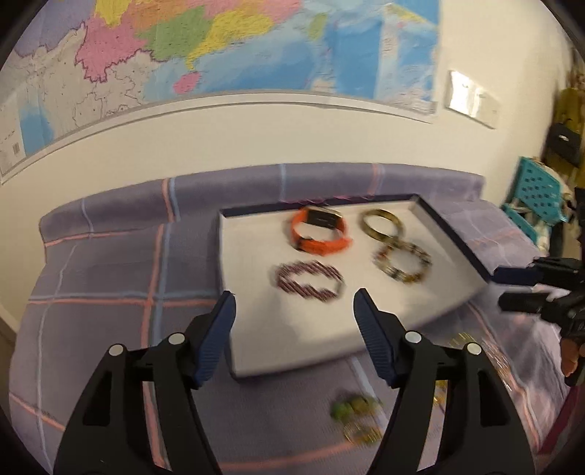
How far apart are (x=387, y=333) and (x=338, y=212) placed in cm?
23.1

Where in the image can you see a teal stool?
(538, 194)

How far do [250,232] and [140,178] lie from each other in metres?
0.201

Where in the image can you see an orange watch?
[320,234]

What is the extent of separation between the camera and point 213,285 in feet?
0.681

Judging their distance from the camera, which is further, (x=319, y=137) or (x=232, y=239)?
(x=319, y=137)

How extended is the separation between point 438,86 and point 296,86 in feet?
0.927

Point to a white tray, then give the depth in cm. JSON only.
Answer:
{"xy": [256, 329], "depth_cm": 17.7}

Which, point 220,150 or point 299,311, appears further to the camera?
point 220,150

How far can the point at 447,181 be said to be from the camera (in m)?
0.415

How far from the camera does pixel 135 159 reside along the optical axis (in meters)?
0.257

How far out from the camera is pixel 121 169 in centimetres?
25.7

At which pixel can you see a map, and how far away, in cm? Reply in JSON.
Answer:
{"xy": [219, 55], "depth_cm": 20.5}

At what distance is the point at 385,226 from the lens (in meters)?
0.293

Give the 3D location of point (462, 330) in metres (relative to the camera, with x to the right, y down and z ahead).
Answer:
(0.180, 0.101, 0.175)

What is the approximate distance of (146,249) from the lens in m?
0.229

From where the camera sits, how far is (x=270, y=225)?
0.894ft

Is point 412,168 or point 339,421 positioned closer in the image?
point 339,421

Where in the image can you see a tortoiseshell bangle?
(382, 221)

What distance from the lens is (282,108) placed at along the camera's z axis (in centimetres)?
27.8

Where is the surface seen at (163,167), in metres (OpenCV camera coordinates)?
(-0.192, -0.100, 0.280)

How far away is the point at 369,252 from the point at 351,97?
230mm

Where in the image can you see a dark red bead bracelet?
(311, 280)
